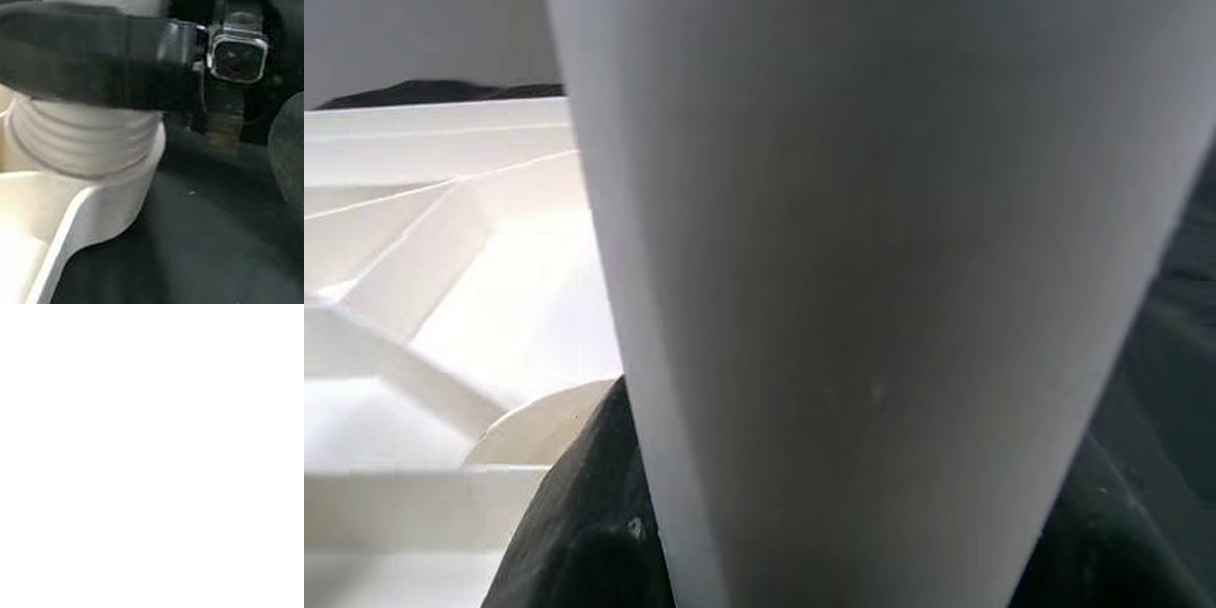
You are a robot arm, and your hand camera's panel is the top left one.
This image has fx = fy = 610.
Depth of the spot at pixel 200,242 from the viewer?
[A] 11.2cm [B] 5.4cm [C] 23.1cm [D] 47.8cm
[C] 23.1cm
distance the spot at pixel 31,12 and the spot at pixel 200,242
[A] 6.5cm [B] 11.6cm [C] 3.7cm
[B] 11.6cm
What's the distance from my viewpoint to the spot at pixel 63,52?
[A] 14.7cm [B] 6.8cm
[A] 14.7cm
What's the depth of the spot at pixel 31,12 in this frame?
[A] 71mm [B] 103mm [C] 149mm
[C] 149mm
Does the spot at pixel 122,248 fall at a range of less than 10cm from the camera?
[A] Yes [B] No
[B] No
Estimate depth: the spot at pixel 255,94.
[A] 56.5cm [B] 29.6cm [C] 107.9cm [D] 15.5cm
[D] 15.5cm
